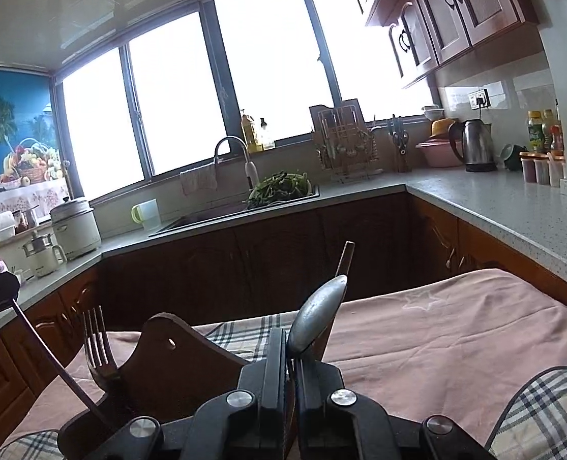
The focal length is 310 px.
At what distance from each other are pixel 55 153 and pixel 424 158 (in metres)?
2.48

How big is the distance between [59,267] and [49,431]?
1.29 m

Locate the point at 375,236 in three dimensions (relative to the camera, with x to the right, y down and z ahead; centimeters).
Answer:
(35.9, 2.2, 119.8)

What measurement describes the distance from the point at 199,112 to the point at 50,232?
116.9 cm

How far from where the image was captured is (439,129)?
4.627ft

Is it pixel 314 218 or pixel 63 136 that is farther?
pixel 63 136

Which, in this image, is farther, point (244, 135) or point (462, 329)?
point (244, 135)

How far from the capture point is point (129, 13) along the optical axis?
1.59 meters

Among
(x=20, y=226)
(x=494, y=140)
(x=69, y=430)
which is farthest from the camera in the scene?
(x=20, y=226)

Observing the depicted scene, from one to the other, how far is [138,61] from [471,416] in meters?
2.45

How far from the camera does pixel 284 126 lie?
184.7cm

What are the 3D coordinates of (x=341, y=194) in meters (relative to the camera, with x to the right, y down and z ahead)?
(0.224, -0.140, 1.199)

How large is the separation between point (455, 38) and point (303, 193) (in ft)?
3.05

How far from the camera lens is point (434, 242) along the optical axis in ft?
3.04

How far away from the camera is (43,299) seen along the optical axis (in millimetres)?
931

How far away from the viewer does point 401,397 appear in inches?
10.17

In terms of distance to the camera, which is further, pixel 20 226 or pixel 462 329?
pixel 20 226

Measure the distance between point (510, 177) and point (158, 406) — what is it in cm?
116.4

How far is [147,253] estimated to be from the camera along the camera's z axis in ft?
4.31

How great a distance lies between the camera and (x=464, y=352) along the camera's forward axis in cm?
28.9

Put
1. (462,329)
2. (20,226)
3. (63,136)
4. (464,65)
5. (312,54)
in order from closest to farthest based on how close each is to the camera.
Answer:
(462,329) → (464,65) → (20,226) → (312,54) → (63,136)

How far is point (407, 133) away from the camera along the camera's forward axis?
142.2 centimetres

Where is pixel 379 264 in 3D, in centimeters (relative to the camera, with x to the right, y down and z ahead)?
(38.6, 13.7, 122.1)
